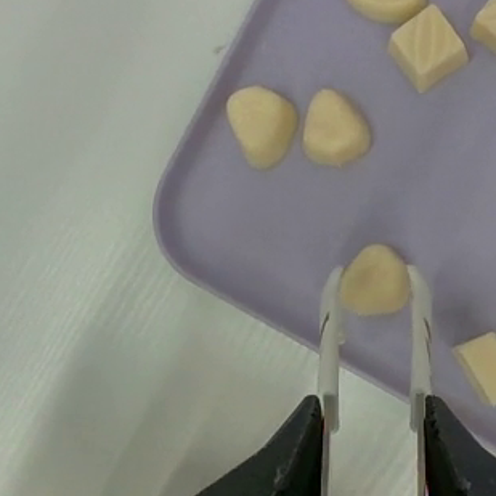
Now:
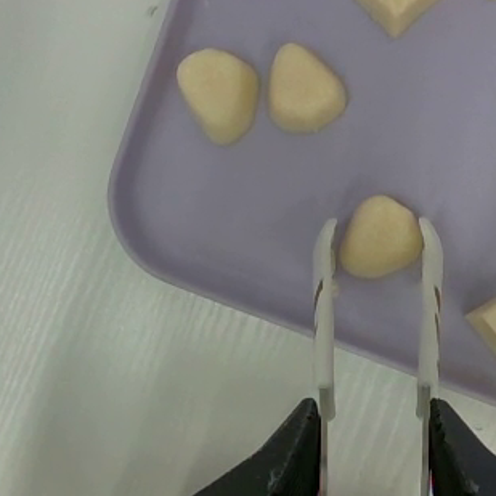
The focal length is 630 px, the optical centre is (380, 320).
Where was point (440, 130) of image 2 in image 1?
[450, 179]
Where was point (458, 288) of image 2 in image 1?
[447, 322]
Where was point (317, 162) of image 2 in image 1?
[337, 194]
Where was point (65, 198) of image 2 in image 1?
[119, 198]
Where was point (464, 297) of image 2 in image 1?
[452, 332]
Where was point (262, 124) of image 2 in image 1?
[295, 155]
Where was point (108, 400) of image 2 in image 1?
[126, 378]
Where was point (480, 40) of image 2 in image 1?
out of view
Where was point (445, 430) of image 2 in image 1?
on the gripper
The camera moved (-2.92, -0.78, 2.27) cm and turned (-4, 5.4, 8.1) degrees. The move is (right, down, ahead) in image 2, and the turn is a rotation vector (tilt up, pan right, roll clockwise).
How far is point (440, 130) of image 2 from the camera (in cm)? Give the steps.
In image 1: (450, 179)
Lens distortion: small
Corrected for the turn = (450, 179) rotated by (4, -5.4, -8.1) degrees = (367, 128)
Shift in x = 367 - 440 = -73 px
Pixels from centre = 367 - 380 = -13 px
Depth = (focal length · move right - pixels from centre · move ahead) / shift = (630 · (-2.92) - (-13) · 2.27) / (-73) = (-1839.6 - (-29.51)) / (-73) = -1810.09 / (-73) = 24.8 cm
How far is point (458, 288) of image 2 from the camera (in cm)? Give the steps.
In image 1: (447, 322)
Lens distortion: small
Corrected for the turn = (447, 322) rotated by (4, -5.4, -8.1) degrees = (384, 273)
Shift in x = 384 - 458 = -74 px
Pixels from centre = 384 - 380 = 4 px
Depth = (focal length · move right - pixels from centre · move ahead) / shift = (630 · (-2.92) - 4 · 2.27) / (-74) = (-1839.6 - 9.08) / (-74) = -1848.68 / (-74) = 25.0 cm
